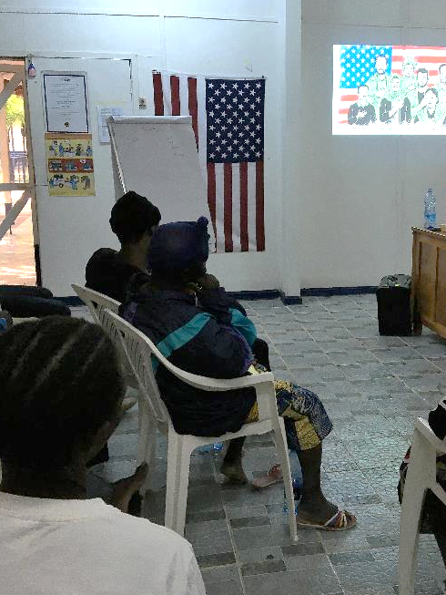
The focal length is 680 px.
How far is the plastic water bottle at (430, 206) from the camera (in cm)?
500.0
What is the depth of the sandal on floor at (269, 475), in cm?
278.5
